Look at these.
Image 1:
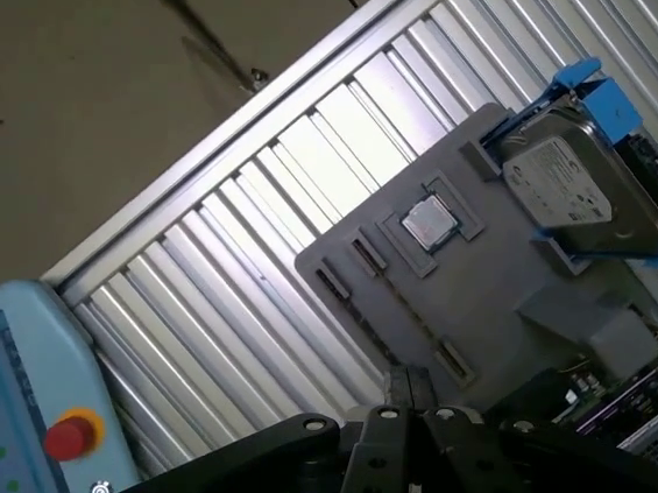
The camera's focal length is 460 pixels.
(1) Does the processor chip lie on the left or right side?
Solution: right
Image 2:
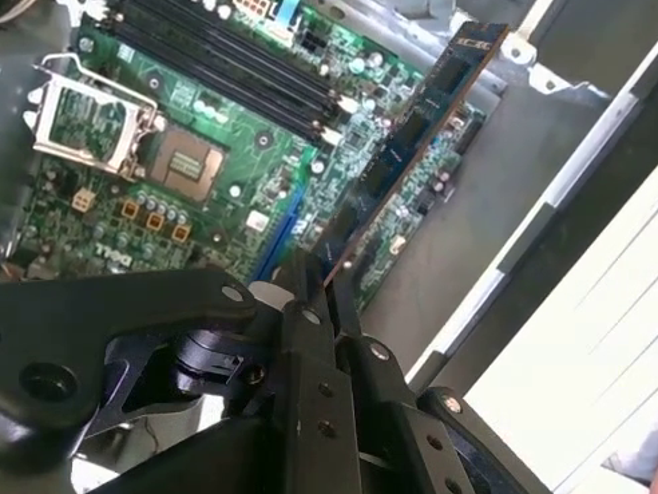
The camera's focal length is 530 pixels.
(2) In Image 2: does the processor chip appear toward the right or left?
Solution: left
